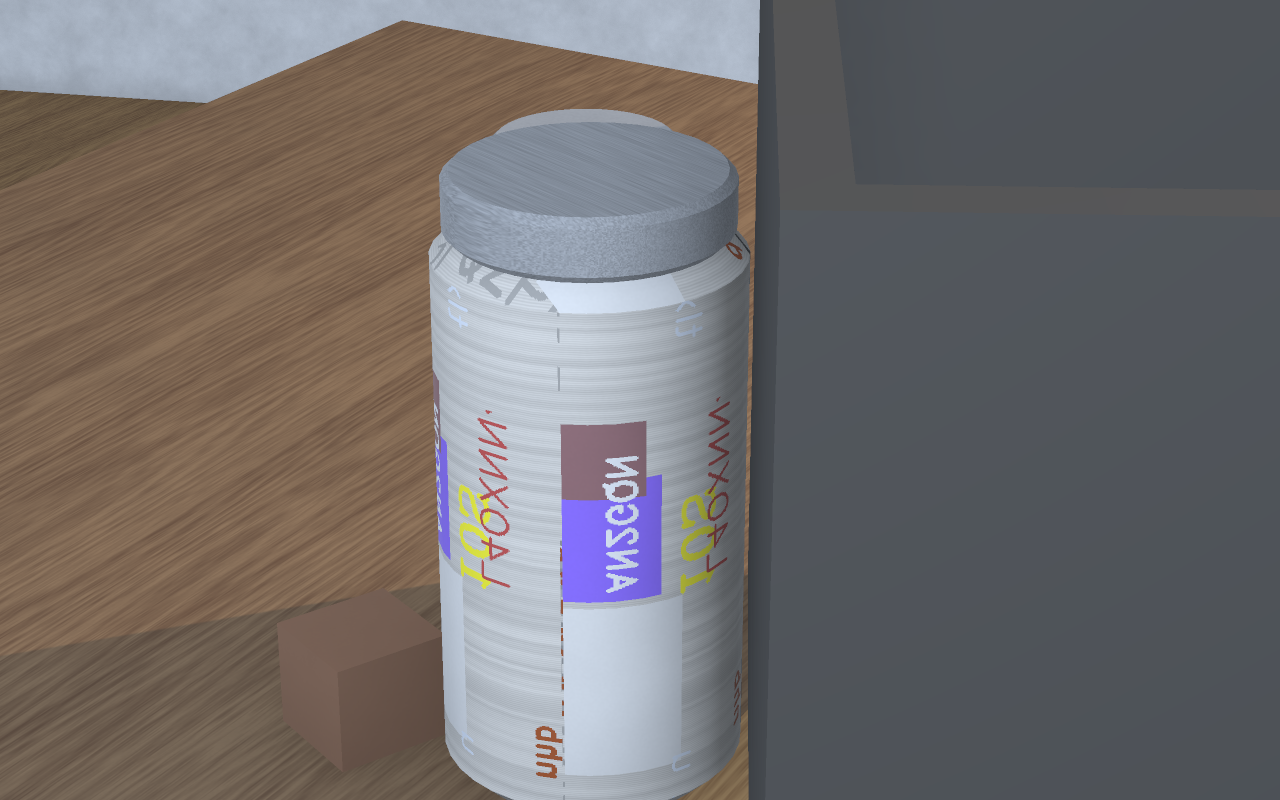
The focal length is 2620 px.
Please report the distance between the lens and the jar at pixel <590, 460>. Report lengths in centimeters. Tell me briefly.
Approximately 57 cm.
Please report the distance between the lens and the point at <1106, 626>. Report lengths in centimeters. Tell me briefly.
Approximately 39 cm.
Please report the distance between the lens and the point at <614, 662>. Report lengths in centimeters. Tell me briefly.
Approximately 59 cm.
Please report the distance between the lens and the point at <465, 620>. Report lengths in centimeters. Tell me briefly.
Approximately 61 cm.
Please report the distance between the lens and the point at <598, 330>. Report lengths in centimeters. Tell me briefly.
Approximately 56 cm.
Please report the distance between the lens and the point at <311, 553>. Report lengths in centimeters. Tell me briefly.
Approximately 74 cm.
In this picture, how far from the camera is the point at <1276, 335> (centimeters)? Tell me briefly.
Approximately 37 cm.
